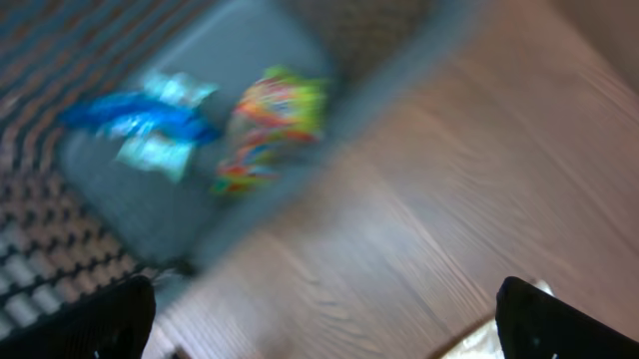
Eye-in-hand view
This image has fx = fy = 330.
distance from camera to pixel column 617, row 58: 47.8 cm
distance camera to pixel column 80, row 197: 42.4 cm
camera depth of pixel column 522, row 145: 46.6 cm
